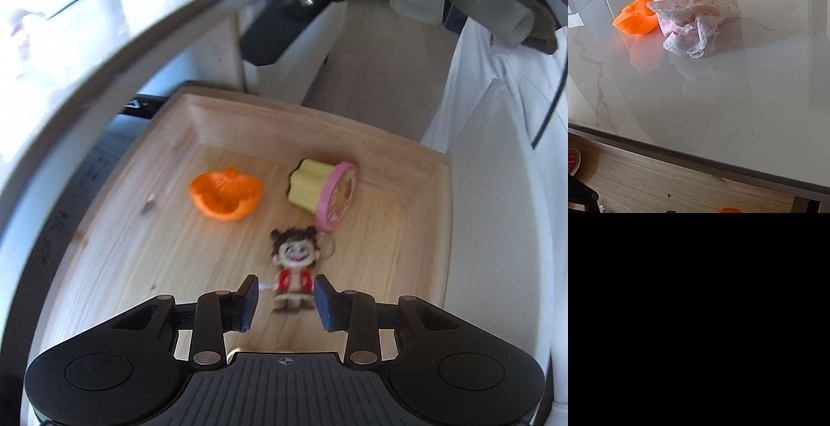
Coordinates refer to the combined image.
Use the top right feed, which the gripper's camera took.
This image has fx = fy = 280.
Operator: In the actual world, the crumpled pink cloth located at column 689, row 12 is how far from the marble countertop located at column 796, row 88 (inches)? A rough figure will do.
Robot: 4
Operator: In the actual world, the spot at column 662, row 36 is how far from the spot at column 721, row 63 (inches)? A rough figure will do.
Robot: 3
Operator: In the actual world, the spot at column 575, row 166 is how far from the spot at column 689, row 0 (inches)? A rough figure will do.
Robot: 13
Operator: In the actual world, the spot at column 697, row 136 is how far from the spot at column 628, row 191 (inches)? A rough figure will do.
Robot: 10
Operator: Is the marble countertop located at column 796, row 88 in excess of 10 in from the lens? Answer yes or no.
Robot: No.
